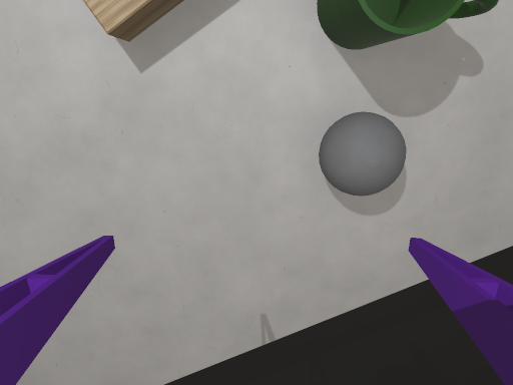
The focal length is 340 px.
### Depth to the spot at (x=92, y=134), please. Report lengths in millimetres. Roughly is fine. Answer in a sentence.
From where the picture was taken, the spot at (x=92, y=134) is about 291 millimetres away.

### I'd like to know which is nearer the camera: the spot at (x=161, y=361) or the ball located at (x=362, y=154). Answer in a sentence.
In the comparison between the spot at (x=161, y=361) and the ball located at (x=362, y=154), the closer to the camera is the ball located at (x=362, y=154).

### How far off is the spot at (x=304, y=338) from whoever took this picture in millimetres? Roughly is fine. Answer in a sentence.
Looking through the camera, the spot at (x=304, y=338) is about 1109 millimetres away.

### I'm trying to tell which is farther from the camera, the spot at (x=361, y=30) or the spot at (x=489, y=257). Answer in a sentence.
Comparing the spot at (x=361, y=30) with the spot at (x=489, y=257), the object at greater depth is the spot at (x=489, y=257).

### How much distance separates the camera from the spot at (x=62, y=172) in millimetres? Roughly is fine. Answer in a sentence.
The distance between the lens and the spot at (x=62, y=172) is 301 millimetres.

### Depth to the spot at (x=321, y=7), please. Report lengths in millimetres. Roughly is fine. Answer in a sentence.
The picture puts the spot at (x=321, y=7) at a depth of 250 millimetres.

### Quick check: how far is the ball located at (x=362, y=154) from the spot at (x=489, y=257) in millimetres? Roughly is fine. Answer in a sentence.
The estimated distance from the spot at (x=489, y=257) to the ball located at (x=362, y=154) is 1048 millimetres.

